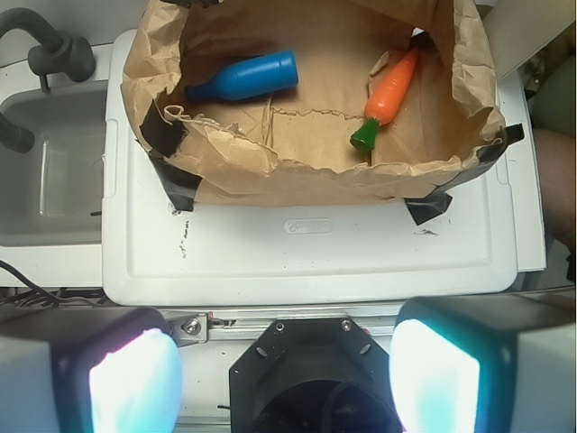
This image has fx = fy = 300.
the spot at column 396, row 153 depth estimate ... 29.2 cm
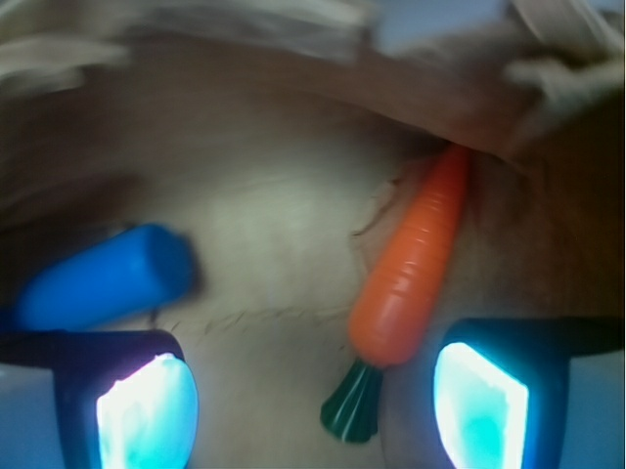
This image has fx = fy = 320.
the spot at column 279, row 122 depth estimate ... 13.5 cm
